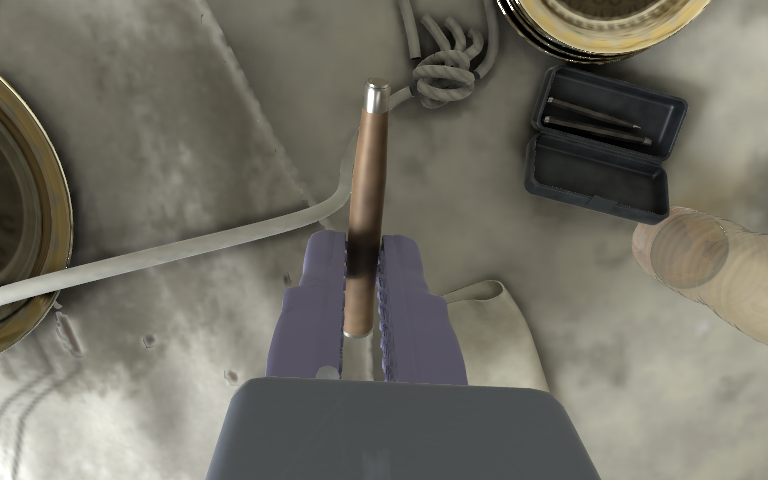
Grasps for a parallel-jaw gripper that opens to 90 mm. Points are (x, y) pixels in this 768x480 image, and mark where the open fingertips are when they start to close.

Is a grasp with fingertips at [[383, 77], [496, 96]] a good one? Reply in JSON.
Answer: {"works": true}

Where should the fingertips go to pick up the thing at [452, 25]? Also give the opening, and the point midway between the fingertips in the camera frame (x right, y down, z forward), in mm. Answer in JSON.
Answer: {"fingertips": [[430, 117], [447, 11]], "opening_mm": 79, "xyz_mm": [42, -135, 412]}

